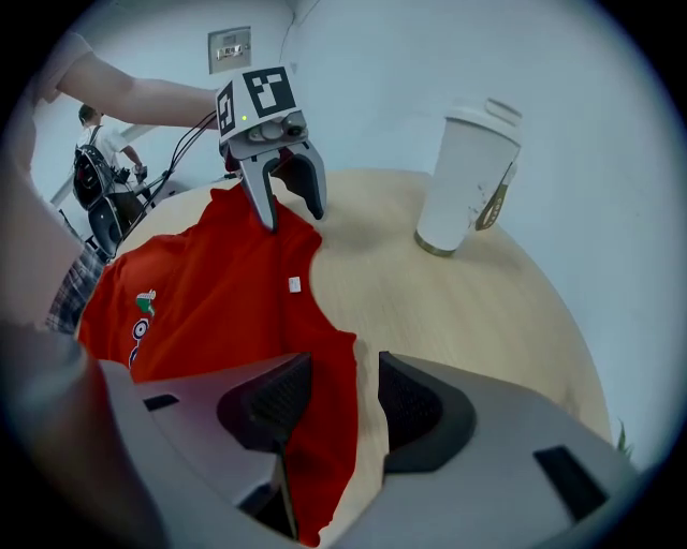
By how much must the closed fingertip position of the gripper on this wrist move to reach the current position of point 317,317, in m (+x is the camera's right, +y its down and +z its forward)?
(-0.017, -0.013, 0.036)

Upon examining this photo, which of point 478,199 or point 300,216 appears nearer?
point 478,199

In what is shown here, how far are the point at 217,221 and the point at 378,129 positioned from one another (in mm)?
680

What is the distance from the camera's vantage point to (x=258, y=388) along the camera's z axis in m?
0.049

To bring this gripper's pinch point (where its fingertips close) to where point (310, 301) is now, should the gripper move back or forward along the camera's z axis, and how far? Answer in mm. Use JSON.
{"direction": "forward", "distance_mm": 48}

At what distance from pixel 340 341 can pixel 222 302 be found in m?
0.124

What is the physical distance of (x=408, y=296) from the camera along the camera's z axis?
16.9cm

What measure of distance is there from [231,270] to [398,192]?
0.374 m

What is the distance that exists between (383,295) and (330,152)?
68.2cm

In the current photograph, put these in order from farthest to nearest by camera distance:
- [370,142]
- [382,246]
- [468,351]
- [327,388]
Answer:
[370,142], [382,246], [468,351], [327,388]

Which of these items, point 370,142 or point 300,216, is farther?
point 370,142

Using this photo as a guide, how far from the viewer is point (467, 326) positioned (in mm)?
145

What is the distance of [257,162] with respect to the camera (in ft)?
0.497

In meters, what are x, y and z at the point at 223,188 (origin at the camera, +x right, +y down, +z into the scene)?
(-0.346, -0.246, 0.374)

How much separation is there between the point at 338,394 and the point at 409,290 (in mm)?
126

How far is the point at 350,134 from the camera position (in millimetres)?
539

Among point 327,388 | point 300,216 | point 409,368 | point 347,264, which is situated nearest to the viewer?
point 409,368

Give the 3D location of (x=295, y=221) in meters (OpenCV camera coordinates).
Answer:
(-0.070, -0.076, 0.226)

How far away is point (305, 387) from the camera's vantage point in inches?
3.36

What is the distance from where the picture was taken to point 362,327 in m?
0.146

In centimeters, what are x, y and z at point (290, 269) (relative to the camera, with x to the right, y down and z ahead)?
(-5.9, -0.4, 17.3)

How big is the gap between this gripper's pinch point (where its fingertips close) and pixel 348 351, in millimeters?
17

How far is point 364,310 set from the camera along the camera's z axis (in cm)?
15.7

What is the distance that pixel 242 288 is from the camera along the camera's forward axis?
15.1cm

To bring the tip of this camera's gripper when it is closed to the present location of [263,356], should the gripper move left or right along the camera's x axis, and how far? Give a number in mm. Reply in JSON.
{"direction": "left", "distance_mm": 56}

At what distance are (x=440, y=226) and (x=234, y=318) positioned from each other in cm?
25.0

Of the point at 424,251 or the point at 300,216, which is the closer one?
the point at 424,251
